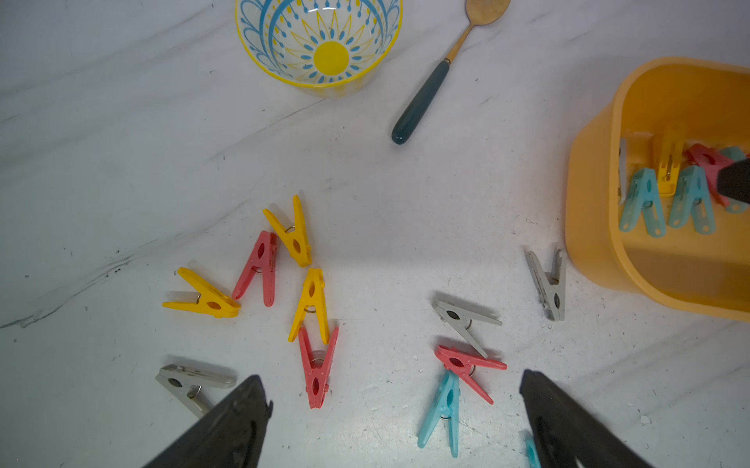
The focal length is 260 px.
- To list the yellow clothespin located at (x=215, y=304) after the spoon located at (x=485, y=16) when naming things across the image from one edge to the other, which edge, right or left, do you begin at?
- Right.
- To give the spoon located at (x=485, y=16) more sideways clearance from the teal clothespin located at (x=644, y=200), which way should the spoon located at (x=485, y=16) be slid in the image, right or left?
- Left.
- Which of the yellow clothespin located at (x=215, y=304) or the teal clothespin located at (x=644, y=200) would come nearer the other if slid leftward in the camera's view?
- The teal clothespin.
